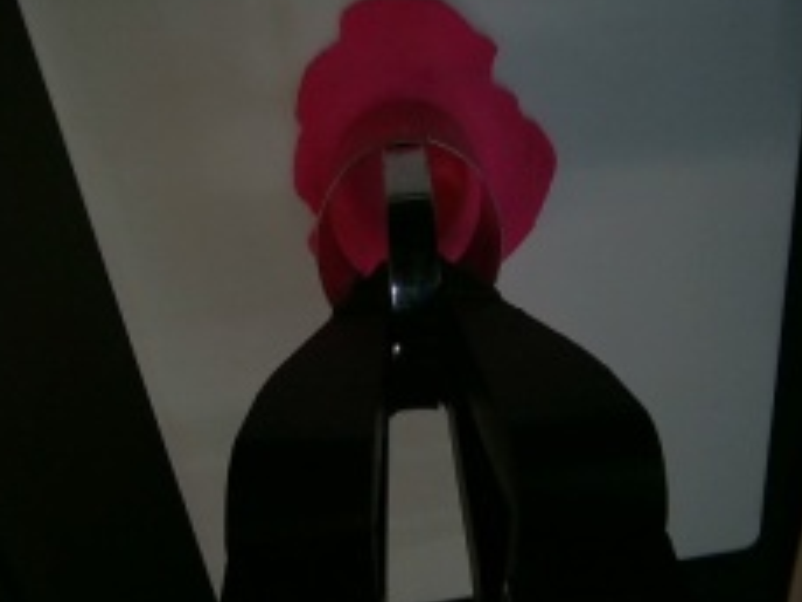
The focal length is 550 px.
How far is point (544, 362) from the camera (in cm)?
8.9
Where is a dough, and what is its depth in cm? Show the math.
Location: (460, 110)
Endpoints: (294, 157), (533, 120)
Span in the image = sqrt((533 - 294)^2 + (157 - 120)^2) = 242 px
Physical span: about 9.1 cm
Distance = focal length * physical span / span in the image = 550 * 9.1 / 242 = 20.7 cm
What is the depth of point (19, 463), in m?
0.252
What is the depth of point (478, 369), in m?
0.091
